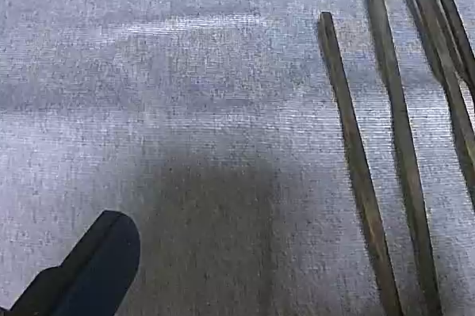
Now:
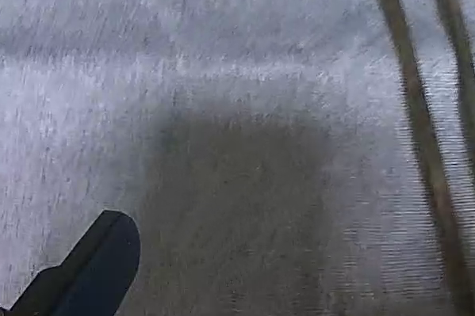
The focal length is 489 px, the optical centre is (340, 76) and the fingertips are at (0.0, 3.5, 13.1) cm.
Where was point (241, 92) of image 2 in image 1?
[200, 141]
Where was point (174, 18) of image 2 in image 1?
[142, 76]
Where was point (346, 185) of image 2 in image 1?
[292, 219]
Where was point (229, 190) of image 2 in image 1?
[193, 225]
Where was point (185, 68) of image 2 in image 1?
[152, 121]
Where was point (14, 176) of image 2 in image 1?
[8, 215]
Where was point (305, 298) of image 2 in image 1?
out of view
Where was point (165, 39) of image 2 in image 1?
[134, 96]
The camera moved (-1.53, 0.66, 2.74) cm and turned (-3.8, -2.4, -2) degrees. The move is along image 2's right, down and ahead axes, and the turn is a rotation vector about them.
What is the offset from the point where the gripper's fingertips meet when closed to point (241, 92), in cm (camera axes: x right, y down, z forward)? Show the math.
Same point in image 1: (200, 141)
Lens distortion: too large to triangulate
Depth ≈ 18.2 cm
Right of the camera = (x − centre x) × depth / focal length = (241 − 340) × 18.2 / 489 = -3.7 cm
Down from the camera = (y − centre y) × depth / focal length = (92 − 76) × 18.2 / 489 = 0.6 cm
Offset = (right, down, depth) − fingertips = (-3.7, 0.6, 18.2) − (0.0, 3.5, 13.1) = (-3.7, -2.9, 5.1) cm
Between the fingers? no
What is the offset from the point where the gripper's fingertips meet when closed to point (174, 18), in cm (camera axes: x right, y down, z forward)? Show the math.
Same point in image 1: (142, 76)
Lens distortion: too large to triangulate
Depth ≈ 19.8 cm
Right of the camera ≈ -7.1 cm
Down from the camera ≈ -2.5 cm
Offset = (right, down, depth) − fingertips = (-7.1, -2.5, 19.8) − (0.0, 3.5, 13.1) = (-7.1, -6.0, 6.7) cm
Between the fingers? no
